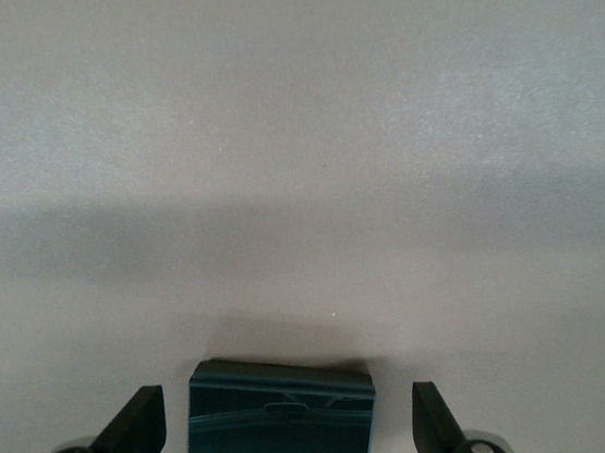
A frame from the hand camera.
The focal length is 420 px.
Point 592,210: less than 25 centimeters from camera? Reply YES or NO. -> YES.
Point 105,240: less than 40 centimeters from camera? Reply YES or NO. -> YES.
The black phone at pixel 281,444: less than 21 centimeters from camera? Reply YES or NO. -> YES.
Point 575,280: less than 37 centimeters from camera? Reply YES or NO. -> YES.
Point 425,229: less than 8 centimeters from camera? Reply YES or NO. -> NO.
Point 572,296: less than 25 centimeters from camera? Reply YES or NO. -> YES.
